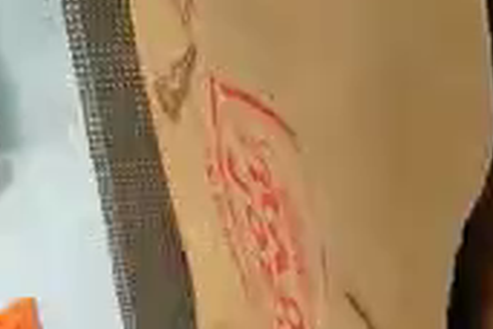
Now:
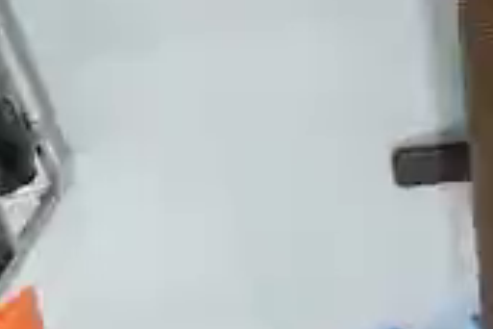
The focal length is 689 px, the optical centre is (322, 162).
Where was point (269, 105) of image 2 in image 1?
hidden
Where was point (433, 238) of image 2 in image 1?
hidden
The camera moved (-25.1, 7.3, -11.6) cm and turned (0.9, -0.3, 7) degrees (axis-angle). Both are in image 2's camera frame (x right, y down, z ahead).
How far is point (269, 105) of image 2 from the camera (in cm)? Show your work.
Same point in image 1: hidden, so can't triangulate
Depth by eye ≈ 120.9 cm
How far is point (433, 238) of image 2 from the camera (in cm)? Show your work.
Same point in image 1: hidden, so can't triangulate
Depth by eye ≈ 134.0 cm
